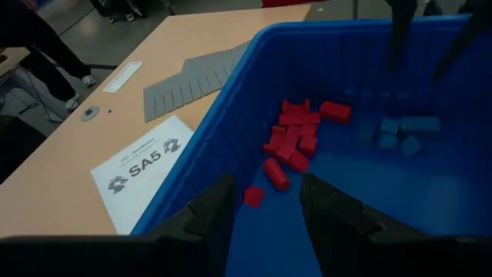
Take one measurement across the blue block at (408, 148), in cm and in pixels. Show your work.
Actual size ≈ 3.2 cm
Opposite edges: (403, 153), (417, 140)
Size in the image = √((417 - 403)² + (153 - 140)²) = 19 px
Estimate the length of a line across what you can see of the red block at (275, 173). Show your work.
Actual size ≈ 6.8 cm
Opposite edges: (267, 160), (285, 189)
Size in the image = √((285 - 267)² + (189 - 160)²) = 34 px
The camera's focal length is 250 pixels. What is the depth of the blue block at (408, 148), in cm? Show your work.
Distance from the camera = focal length · actual size / size in the image = 250 · 3.2 / 19 = 42.1 cm
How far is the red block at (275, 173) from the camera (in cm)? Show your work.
Distance from the camera = focal length · actual size / size in the image = 250 · 6.8 / 34 = 50.0 cm
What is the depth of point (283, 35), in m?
0.46
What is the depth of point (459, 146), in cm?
43.2
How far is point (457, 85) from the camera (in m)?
0.40
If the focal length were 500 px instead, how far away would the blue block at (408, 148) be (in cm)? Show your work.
Distance from the camera = focal length · actual size / size in the image = 500 · 3.2 / 19 = 84.2 cm
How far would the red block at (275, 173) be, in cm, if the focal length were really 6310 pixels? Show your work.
Distance from the camera = focal length · actual size / size in the image = 6310 · 6.8 / 34 = 1262.0 cm
